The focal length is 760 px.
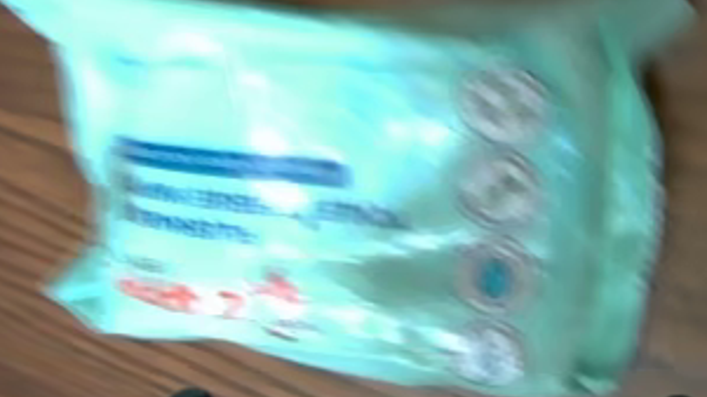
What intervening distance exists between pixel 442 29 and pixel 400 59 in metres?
0.011

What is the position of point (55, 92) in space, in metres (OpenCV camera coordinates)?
(-0.071, -0.026, 0.190)

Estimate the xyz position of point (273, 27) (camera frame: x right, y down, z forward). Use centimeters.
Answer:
(-1.4, -3.0, 13.5)

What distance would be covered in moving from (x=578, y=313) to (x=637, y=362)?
24 millimetres

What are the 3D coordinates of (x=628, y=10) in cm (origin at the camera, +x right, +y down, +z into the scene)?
(4.7, -3.2, 12.3)

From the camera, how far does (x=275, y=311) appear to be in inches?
5.76

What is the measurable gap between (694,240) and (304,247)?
2.83 inches

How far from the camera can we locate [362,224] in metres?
0.136

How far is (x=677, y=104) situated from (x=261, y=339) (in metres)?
0.090

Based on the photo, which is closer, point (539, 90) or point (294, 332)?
point (539, 90)

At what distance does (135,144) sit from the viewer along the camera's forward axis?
0.149 m

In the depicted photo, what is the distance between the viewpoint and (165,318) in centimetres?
15.9

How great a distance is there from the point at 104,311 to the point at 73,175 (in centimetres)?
4.3

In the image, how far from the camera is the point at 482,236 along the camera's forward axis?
130 mm

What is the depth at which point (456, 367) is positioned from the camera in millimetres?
139

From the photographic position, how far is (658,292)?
0.464 feet

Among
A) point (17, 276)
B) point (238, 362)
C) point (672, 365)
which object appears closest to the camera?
point (672, 365)

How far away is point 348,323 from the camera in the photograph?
14.2cm

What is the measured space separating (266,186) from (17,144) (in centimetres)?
9.1

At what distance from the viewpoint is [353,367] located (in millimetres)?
149

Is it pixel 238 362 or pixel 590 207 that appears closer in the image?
pixel 590 207

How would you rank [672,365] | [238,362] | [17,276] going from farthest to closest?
[17,276], [238,362], [672,365]
